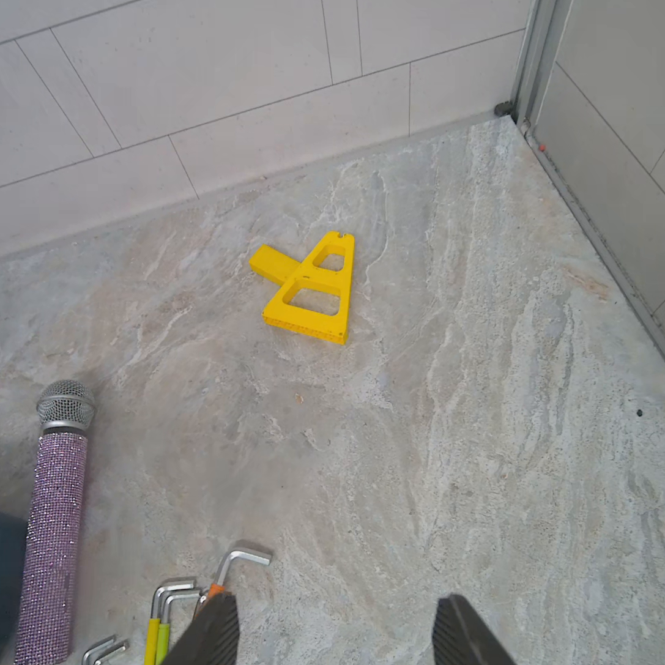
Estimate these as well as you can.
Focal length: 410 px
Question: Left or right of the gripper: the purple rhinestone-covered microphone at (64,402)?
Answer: left

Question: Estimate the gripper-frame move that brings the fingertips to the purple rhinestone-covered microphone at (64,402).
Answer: 28.3 centimetres left, 12.5 centimetres down, 30.1 centimetres forward

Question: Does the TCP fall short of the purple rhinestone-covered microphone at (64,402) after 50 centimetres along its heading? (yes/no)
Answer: no

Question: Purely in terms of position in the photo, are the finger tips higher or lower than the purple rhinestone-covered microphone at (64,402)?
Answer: lower

